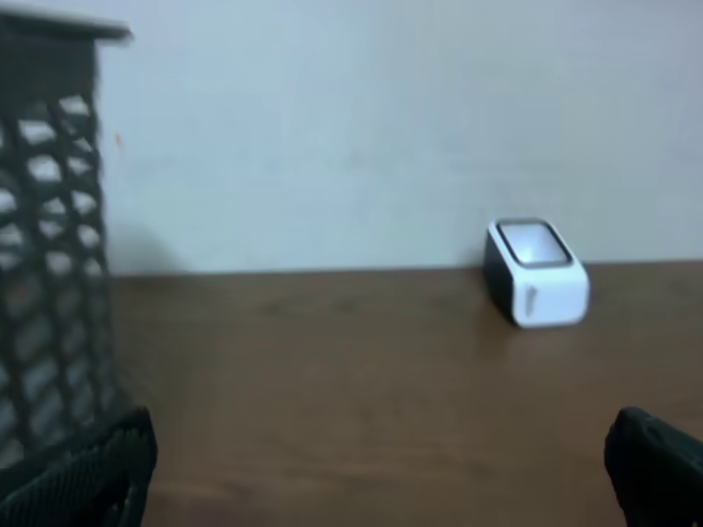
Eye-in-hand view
Operator: In the actual world, the spot at (527, 196) is how far from the spot at (596, 87)? I need it in centimetres.
Robot: 15.9 cm
Operator: Camera distance of the spot at (527, 196)? I need it in centimetres.
Robot: 63.1 cm
Operator: the depth at the spot at (523, 43)? I need it in centimetres.
Robot: 55.3 cm
Operator: From the camera, how far is the spot at (645, 391)? I need it in centimetres.
Robot: 41.3 cm
Operator: Depth to the spot at (279, 68), please. I need it in centimetres.
Robot: 54.5 cm
Operator: How much is the distance from the spot at (492, 198) to the spot at (523, 43)? I need it in centimetres.
Robot: 19.1 cm
Operator: Which has the larger distance to the camera, the spot at (492, 198) or the spot at (84, 343)?
Robot: The spot at (492, 198)
